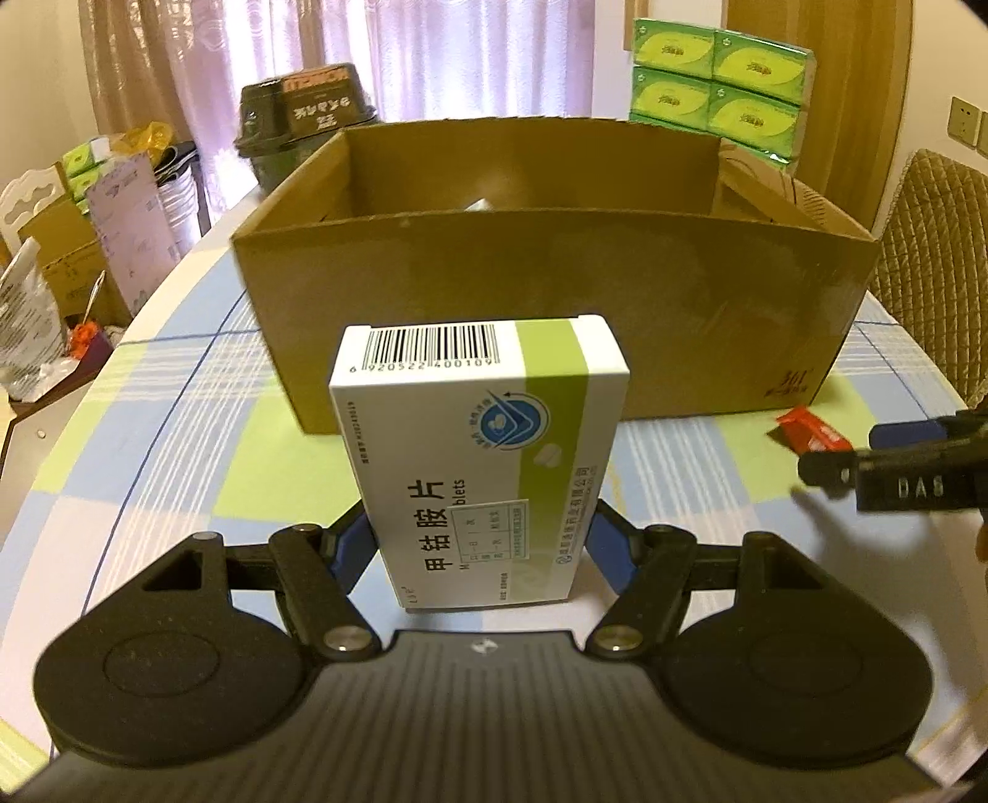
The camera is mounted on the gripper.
**Question:** From one position equally far from both, which of the barcode at [437, 344] or the cardboard box at [478, 433] would still fit entirely in the frame at a tighter zoom?
**Answer:** the barcode

**Question:** Is the x-value of the barcode at [437, 344] larger than that of the small red packet at [807, 433] in the image?
**Answer:** no

**Question:** Should a gripper that must stay clear of the small red packet at [807, 433] avoid moving right from the barcode at [437, 344], as seen by the camera?
**Answer:** yes

**Question:** If the ratio of the length of the cardboard box at [478, 433] to the length of the barcode at [437, 344] were reported as greater than 1, would that be an error?
**Answer:** no

